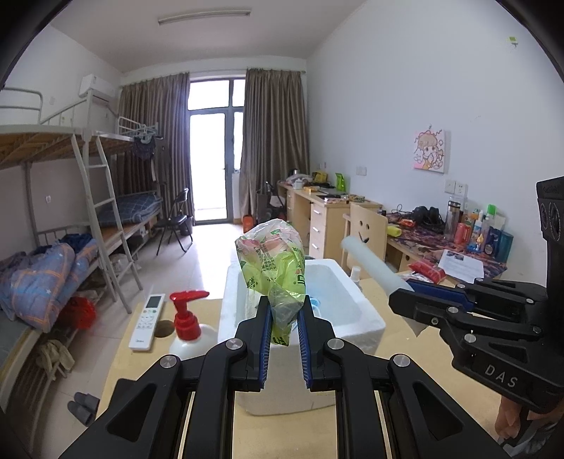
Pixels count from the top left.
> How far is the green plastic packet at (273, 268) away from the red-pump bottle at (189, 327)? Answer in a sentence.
The direct distance between the green plastic packet at (273, 268) and the red-pump bottle at (189, 327) works out to 0.14 meters.
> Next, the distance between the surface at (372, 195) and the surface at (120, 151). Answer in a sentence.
Between the surface at (372, 195) and the surface at (120, 151), the distance is 3.49 meters.
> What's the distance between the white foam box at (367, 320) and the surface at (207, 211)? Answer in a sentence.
Measured in 3D, the distance from the white foam box at (367, 320) to the surface at (207, 211) is 3.73 meters.
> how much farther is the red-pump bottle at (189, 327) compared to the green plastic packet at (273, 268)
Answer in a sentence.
The depth offset of the red-pump bottle at (189, 327) relative to the green plastic packet at (273, 268) is 0.08 meters.
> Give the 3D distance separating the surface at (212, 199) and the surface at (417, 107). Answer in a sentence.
The surface at (417, 107) lies at a distance from the surface at (212, 199) of about 3.29 meters.
